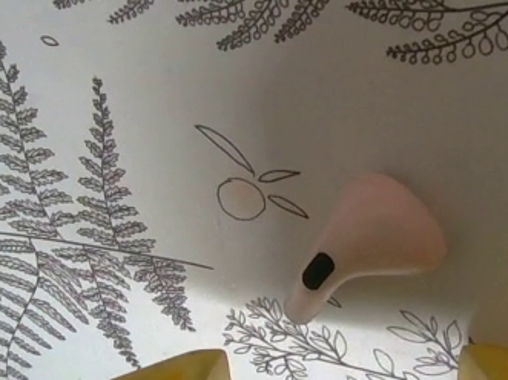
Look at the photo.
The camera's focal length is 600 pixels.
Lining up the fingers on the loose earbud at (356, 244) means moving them 0.001 m right and 0.026 m up.
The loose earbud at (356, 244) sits 0.080 m from the camera.
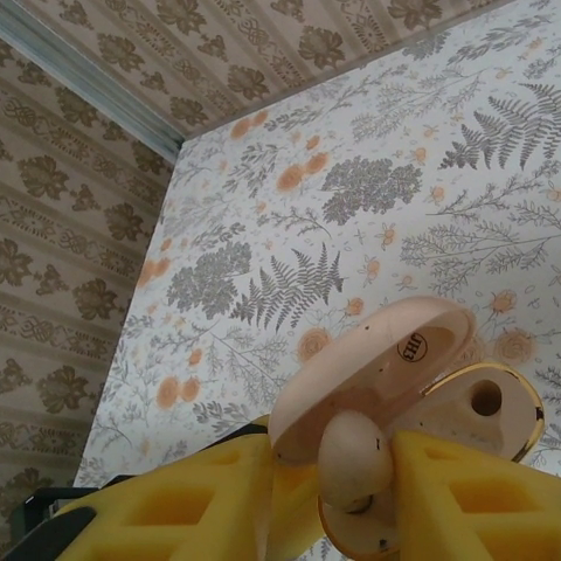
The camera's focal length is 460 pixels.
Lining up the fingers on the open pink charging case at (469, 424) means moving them 0.030 m right and 0.001 m up.
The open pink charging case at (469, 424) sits 0.100 m from the camera.
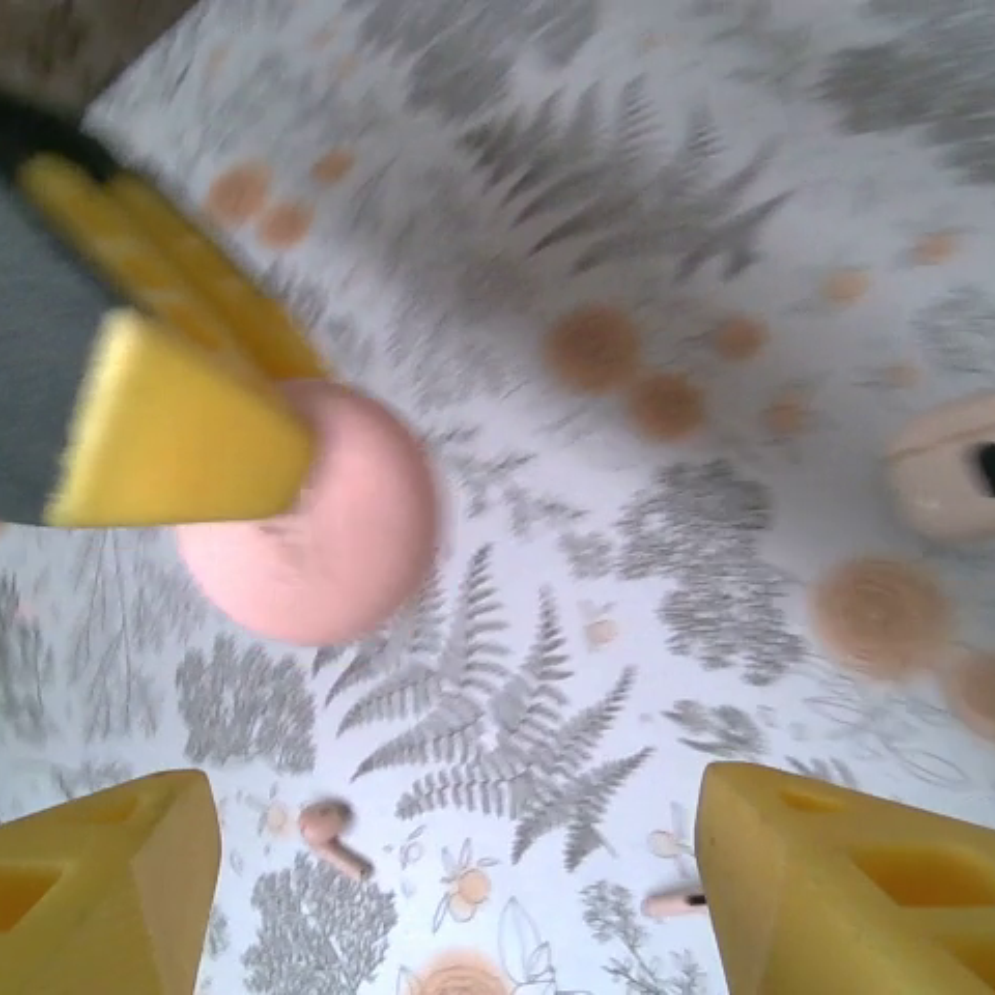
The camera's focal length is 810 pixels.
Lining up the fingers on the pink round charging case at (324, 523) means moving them 0.021 m left and 0.011 m up.
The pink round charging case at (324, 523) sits 0.133 m from the camera.
